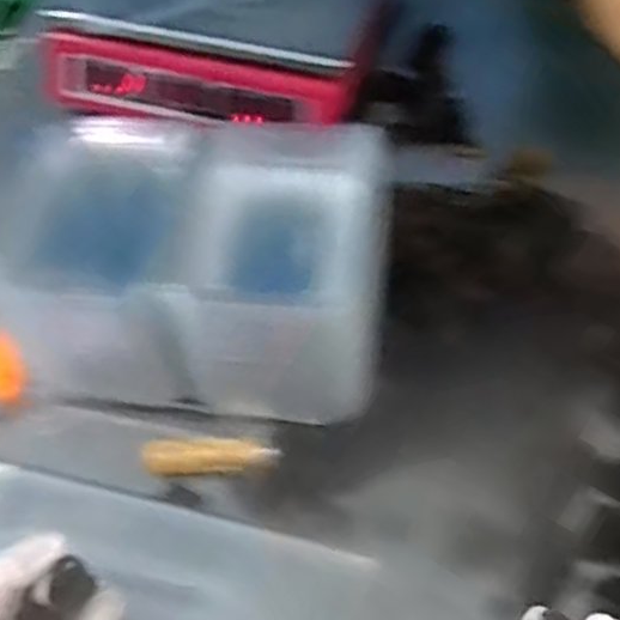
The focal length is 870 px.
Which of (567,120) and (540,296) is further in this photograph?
(567,120)

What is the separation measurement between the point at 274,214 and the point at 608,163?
1.887ft

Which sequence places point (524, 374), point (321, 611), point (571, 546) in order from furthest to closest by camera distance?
point (524, 374)
point (571, 546)
point (321, 611)

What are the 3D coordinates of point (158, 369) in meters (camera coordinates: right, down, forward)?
(-0.109, 0.043, 0.623)

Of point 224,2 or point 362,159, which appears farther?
point 224,2

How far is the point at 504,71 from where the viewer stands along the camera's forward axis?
1.07 metres

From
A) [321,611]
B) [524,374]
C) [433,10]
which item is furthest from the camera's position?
[433,10]

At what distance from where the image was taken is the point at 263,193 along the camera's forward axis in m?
0.66

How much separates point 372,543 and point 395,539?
1.7cm

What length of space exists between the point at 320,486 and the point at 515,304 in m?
0.21

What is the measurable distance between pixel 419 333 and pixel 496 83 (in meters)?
0.50

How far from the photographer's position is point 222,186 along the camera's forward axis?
65.9cm

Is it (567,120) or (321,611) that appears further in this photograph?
(567,120)

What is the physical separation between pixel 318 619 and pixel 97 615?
0.597 ft

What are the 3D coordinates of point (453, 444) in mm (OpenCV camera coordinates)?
(106, 101, 657)

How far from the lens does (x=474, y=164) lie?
0.96 meters

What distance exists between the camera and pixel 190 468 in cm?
65.3

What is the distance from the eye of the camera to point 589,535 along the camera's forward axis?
24.22 inches

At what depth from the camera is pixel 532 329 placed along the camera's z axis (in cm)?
69.5

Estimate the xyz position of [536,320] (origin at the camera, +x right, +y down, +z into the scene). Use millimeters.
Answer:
(177, 8, 698)

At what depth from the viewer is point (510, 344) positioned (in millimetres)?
692

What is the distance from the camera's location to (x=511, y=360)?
68.5 centimetres

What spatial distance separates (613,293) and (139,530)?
43.1 centimetres
